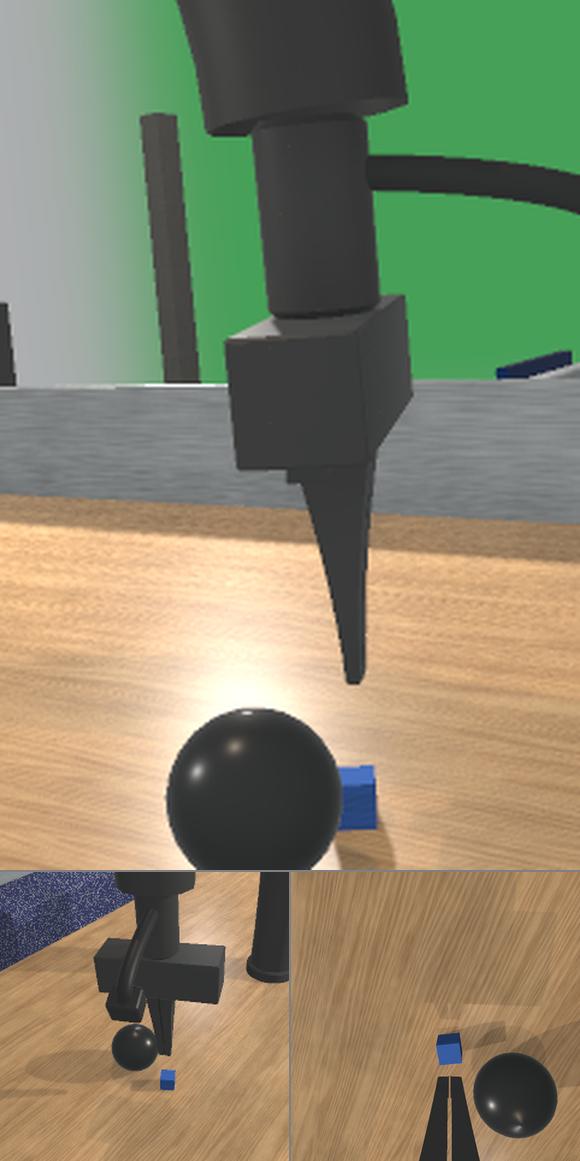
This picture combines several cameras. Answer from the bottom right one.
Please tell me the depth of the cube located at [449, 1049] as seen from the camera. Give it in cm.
21.5cm or so.
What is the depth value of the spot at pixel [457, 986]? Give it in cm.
Maybe 21.4cm.
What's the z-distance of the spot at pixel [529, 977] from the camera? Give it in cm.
Approximately 20.5cm.
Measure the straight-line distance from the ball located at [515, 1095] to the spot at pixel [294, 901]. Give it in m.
approx 0.216m
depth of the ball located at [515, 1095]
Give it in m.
Around 0.178m.
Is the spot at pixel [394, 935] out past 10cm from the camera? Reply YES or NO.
YES
